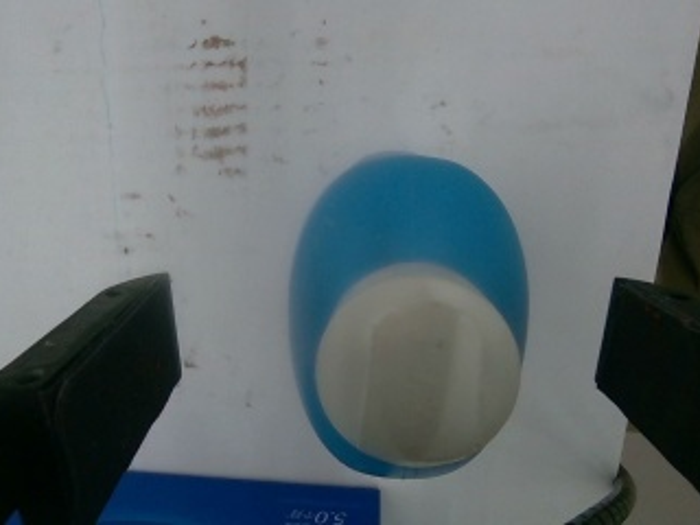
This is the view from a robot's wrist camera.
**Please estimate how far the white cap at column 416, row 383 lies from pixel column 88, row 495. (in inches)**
1.9

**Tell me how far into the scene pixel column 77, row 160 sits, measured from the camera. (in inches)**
10.0

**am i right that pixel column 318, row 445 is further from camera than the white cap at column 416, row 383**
Yes

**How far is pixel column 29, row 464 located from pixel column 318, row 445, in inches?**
9.4

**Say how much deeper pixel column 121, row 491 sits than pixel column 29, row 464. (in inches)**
8.4

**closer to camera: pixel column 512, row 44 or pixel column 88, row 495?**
pixel column 88, row 495

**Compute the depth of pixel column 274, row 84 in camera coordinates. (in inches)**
9.6

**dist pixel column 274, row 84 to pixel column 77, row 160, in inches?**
4.6

